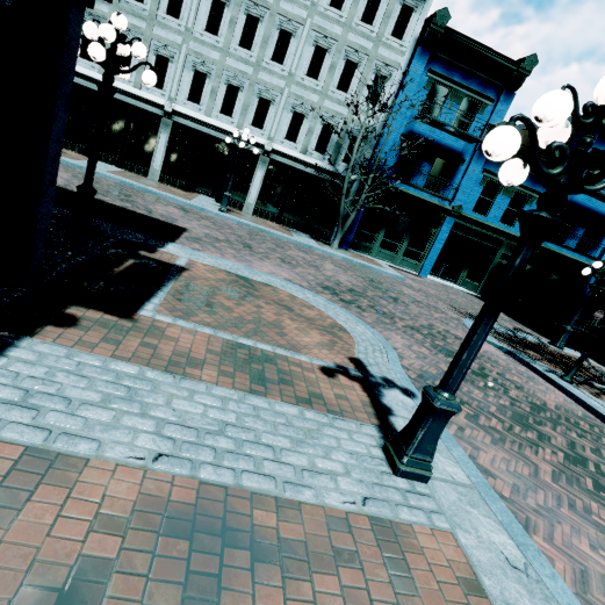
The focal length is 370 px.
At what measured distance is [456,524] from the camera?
3.32 metres

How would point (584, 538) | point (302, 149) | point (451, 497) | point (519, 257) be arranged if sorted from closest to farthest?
point (519, 257) < point (451, 497) < point (584, 538) < point (302, 149)

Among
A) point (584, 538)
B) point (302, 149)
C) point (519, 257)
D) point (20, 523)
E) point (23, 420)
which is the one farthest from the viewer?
point (302, 149)

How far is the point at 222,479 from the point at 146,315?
268 centimetres

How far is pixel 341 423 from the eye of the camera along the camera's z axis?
4.11 m

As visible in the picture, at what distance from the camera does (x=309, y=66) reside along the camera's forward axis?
17842mm

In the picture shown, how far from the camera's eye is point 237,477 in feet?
9.30

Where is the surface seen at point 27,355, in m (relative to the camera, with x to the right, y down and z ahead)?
(-2.45, 0.48, 3.16)

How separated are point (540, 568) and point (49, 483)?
3.82m

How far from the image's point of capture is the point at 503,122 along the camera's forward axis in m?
18.8

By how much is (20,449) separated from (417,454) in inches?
128

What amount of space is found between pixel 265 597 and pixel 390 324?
307 inches

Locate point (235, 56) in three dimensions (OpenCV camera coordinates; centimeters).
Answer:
(-318, -1145, 1705)

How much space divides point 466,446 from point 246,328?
11.1 ft

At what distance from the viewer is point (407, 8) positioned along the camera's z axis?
1767cm

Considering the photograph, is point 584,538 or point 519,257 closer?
point 519,257

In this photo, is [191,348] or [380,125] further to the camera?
[380,125]

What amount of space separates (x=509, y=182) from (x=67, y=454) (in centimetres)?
429

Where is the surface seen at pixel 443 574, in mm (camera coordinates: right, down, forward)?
(1016, 1989, 2801)

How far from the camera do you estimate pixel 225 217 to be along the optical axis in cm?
1585

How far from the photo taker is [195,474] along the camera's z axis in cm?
271

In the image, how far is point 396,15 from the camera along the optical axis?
57.9ft

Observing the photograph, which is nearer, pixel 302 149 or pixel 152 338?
pixel 152 338
